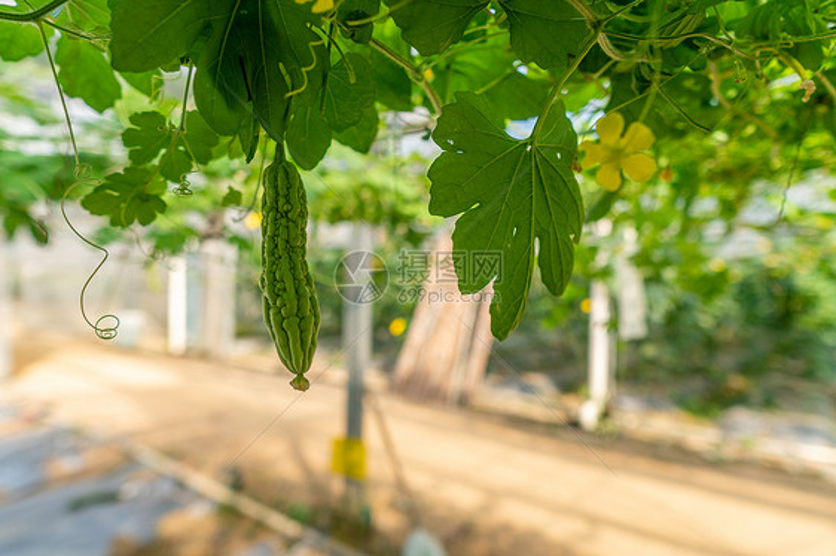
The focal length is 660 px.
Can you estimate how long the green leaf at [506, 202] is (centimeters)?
approx. 19.6 cm
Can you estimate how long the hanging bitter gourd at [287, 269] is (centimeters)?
approx. 18.5 cm
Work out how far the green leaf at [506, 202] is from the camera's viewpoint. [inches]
approx. 22.0 in
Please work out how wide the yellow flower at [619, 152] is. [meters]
approx. 0.054 m
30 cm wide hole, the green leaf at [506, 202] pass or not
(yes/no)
yes
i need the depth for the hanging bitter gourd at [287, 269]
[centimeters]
approx. 49.5 cm
